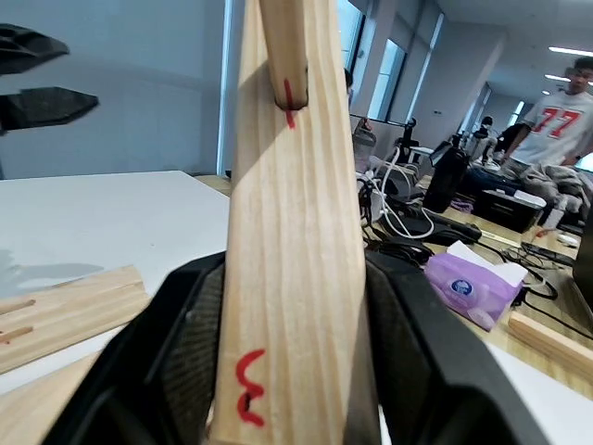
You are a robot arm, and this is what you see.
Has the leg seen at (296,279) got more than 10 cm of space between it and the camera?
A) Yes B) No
B) No
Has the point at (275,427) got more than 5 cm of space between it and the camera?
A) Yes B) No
A) Yes
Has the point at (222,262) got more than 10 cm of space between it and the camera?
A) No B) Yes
A) No
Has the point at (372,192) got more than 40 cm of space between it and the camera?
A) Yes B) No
A) Yes
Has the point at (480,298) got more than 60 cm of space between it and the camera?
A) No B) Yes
A) No
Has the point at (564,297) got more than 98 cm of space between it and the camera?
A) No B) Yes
A) No
